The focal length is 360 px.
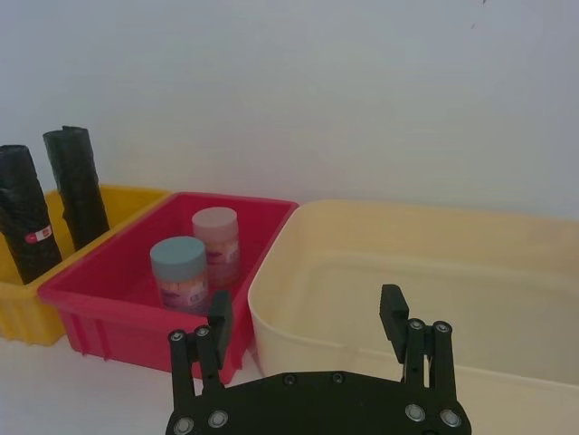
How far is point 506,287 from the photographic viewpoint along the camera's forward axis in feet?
1.292

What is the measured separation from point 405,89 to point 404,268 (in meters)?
0.217

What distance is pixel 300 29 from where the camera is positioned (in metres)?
0.424

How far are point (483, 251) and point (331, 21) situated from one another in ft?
1.059

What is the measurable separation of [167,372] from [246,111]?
0.334 m

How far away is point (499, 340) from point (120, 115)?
0.561m

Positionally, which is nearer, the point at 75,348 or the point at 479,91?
the point at 75,348

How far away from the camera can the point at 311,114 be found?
46.6 centimetres

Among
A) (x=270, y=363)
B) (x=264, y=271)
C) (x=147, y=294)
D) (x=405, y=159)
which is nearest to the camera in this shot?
(x=270, y=363)

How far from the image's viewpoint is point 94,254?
34.2 centimetres

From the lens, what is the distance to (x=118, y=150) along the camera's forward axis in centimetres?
55.6

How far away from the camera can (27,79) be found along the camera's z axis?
535 mm

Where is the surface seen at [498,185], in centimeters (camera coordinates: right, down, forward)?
(26.2, -4.1, 44.5)

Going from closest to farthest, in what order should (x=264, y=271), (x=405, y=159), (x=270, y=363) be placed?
1. (x=270, y=363)
2. (x=264, y=271)
3. (x=405, y=159)

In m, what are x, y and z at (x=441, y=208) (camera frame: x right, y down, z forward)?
(0.176, -0.010, 0.416)

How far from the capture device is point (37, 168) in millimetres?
602

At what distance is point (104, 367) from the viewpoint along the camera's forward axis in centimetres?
30.6

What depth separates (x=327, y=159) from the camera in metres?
0.487

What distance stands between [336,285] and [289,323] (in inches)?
3.11

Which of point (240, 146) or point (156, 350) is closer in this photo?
point (156, 350)

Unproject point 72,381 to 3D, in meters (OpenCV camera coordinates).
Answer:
(-0.182, 0.137, 0.293)

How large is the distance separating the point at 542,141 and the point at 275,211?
327mm

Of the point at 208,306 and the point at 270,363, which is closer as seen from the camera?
the point at 270,363
